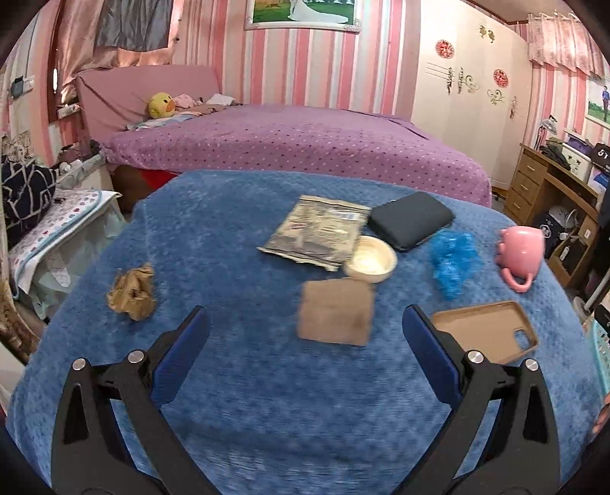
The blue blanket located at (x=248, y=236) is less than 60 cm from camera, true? yes
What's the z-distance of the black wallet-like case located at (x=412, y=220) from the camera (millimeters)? 308 mm
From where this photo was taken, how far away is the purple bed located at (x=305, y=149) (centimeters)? 88.0 cm
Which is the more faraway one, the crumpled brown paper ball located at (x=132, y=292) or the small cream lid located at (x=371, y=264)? the small cream lid
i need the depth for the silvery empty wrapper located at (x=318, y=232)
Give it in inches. 10.2 in
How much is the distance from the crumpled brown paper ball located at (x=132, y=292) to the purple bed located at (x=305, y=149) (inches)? 33.3 in
